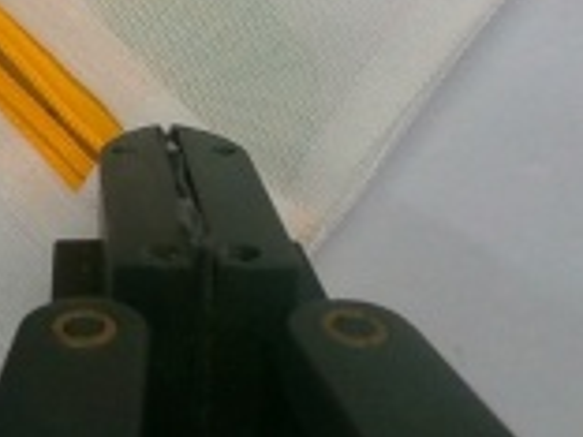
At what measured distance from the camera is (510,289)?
116 millimetres

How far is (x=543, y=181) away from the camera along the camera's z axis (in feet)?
0.391

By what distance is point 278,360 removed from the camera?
7.2 centimetres

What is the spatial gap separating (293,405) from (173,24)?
6.9 centimetres

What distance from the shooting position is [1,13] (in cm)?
11.6

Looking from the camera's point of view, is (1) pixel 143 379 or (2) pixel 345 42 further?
(2) pixel 345 42

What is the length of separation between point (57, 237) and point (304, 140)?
0.122ft

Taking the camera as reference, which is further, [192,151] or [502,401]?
[502,401]

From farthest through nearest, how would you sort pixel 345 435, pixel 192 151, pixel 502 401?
1. pixel 502 401
2. pixel 192 151
3. pixel 345 435

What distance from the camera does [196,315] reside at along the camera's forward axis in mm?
73

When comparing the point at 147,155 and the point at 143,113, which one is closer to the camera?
the point at 147,155

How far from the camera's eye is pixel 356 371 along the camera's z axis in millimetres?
65

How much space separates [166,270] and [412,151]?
0.056m

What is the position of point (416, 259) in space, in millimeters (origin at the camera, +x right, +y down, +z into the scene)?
(16, 5, 115)

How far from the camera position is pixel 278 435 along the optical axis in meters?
0.075

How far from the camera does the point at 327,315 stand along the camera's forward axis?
0.236 ft

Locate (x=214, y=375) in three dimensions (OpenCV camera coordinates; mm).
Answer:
(-7, 14, 74)

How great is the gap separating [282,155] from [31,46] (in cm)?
4.0

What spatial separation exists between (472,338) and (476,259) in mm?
10

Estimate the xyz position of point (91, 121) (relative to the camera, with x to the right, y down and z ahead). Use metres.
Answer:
(-0.029, -0.014, 0.114)

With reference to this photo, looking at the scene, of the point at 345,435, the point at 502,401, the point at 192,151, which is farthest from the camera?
the point at 502,401

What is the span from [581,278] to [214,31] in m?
0.059

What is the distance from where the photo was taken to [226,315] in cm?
7.2
